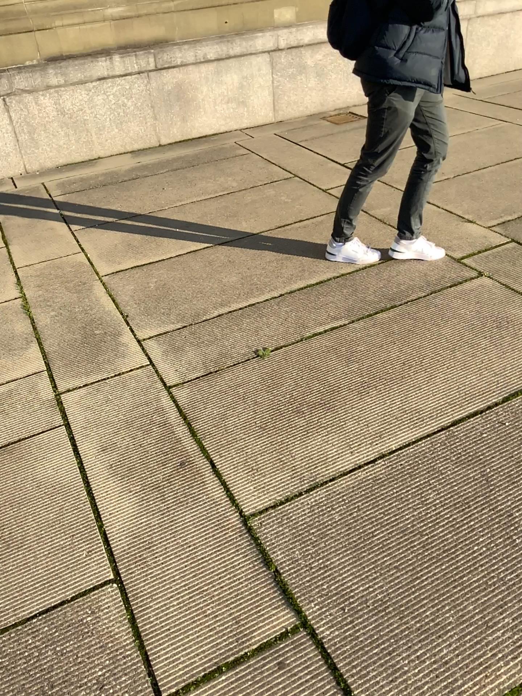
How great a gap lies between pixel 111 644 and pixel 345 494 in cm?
79

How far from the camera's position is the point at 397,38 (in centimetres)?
233

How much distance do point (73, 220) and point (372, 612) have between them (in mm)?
3243

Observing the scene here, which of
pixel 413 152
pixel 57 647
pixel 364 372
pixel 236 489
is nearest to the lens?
pixel 57 647

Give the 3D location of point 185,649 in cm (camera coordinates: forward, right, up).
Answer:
(143, -19, -77)

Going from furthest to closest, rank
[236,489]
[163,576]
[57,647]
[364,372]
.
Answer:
[364,372]
[236,489]
[163,576]
[57,647]

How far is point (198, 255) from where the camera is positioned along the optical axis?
10.9 feet

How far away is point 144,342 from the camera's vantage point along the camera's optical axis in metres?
2.60

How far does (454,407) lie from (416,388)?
6.4 inches

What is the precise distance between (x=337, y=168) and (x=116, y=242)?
1818mm

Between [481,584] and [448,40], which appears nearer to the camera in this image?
[481,584]

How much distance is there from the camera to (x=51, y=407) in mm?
2262

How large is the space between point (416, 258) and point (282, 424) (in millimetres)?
1431

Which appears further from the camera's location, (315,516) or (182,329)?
(182,329)

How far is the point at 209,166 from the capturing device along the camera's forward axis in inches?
185

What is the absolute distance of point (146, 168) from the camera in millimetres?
4793

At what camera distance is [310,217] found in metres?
3.62

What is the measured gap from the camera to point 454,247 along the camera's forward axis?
124 inches

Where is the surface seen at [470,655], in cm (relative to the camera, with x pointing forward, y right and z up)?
(137, 50, -75)

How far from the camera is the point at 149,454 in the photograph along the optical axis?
2018 mm

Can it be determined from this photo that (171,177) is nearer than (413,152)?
No

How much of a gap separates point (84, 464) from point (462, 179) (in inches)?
122

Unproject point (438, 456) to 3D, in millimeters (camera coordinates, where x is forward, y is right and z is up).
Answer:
(1908, 591, -386)
